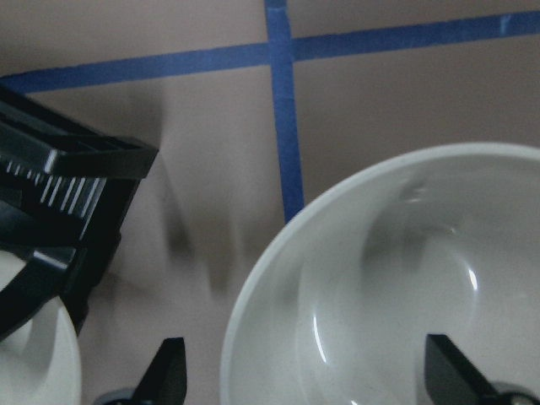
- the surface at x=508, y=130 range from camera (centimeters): 18.4
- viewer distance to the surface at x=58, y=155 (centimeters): 10.8
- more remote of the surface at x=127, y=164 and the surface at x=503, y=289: surface at x=503, y=289
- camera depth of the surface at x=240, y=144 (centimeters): 18.8
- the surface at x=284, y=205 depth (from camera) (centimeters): 19.3
